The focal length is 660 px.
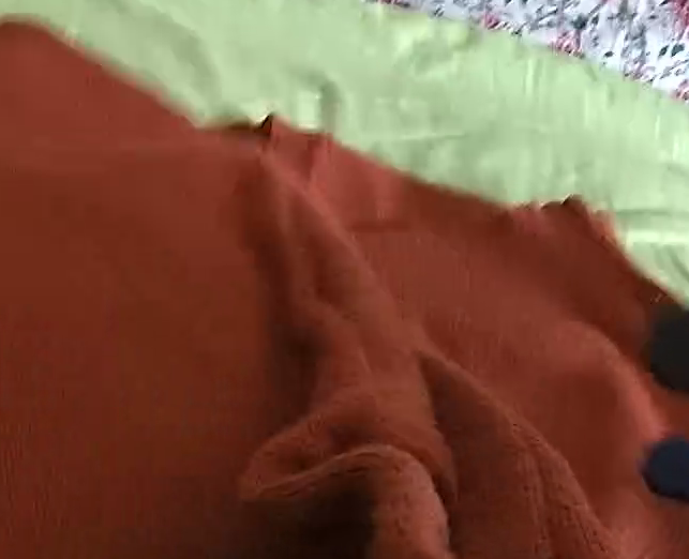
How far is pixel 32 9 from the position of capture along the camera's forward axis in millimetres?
338

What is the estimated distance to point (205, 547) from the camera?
0.127 m

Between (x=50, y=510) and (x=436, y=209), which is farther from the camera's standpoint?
(x=436, y=209)

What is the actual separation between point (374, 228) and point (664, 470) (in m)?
0.156

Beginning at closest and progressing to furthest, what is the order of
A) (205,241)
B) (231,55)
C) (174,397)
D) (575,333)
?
(174,397)
(205,241)
(575,333)
(231,55)

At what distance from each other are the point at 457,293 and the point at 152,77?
19.5 cm

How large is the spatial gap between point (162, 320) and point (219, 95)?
20.0 centimetres

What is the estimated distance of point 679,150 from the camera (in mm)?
492

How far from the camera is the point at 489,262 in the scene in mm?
272

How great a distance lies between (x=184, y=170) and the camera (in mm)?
205

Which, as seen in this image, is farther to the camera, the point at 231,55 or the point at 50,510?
the point at 231,55

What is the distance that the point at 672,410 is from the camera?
23.2 centimetres

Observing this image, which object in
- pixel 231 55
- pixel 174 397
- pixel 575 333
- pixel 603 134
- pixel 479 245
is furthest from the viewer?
pixel 603 134

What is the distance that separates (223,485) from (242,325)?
0.045 metres

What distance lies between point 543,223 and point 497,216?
0.021 meters

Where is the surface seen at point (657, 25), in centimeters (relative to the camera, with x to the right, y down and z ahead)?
(26.4, -24.2, 51.4)

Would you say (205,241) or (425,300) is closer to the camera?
(205,241)

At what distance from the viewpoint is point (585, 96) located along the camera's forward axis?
1.554ft

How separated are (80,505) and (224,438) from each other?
0.036m

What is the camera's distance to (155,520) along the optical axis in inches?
5.12

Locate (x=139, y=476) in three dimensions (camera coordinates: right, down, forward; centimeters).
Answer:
(-4.6, 4.1, 13.7)

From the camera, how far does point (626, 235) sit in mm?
362

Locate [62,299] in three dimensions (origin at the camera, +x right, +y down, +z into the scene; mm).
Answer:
(-74, 2, 165)
